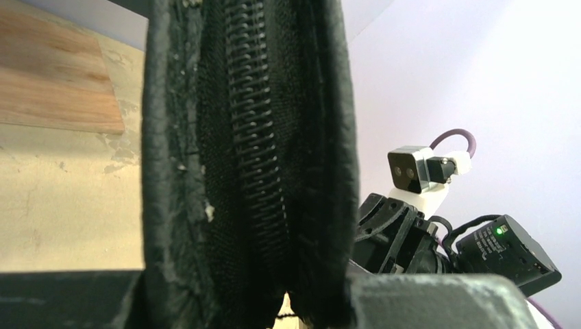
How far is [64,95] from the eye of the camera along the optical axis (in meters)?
0.452

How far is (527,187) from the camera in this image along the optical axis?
599 mm

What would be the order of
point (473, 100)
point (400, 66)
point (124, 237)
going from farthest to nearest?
point (400, 66) > point (473, 100) > point (124, 237)

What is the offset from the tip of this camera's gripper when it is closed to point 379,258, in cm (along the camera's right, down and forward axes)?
(8.0, 5.4, 10.1)

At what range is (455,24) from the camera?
71.6 cm

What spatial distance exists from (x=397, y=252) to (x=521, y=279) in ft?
0.345

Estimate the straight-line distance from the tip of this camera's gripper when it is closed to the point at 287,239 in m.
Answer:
0.078

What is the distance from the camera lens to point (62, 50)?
0.493m

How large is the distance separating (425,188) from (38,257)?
43.0 centimetres

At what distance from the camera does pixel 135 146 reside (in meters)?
0.512

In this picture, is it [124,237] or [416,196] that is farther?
[124,237]

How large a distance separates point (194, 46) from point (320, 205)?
0.142 feet

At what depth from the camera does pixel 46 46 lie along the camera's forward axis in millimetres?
476

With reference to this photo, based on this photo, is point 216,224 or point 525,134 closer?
point 216,224

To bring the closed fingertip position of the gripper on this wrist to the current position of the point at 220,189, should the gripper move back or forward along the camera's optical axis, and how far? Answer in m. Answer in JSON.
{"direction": "back", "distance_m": 0.080}

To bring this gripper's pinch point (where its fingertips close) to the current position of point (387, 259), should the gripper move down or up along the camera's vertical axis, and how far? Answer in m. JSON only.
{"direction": "down", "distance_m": 0.054}

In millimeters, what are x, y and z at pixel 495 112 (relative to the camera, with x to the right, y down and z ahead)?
(446, -121, 648)

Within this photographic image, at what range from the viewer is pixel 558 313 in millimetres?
553

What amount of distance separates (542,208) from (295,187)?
715mm

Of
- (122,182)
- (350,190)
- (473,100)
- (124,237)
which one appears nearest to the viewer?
(350,190)

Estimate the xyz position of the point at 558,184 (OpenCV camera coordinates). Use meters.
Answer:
(0.516, 0.033, 0.570)

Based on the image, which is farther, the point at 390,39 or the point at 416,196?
the point at 390,39

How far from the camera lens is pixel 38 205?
36.1cm

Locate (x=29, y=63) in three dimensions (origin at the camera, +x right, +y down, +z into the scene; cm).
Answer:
(-40.1, -15.6, 44.0)

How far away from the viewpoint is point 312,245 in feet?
0.211

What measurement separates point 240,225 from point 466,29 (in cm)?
83.4

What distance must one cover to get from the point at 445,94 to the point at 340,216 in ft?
2.529
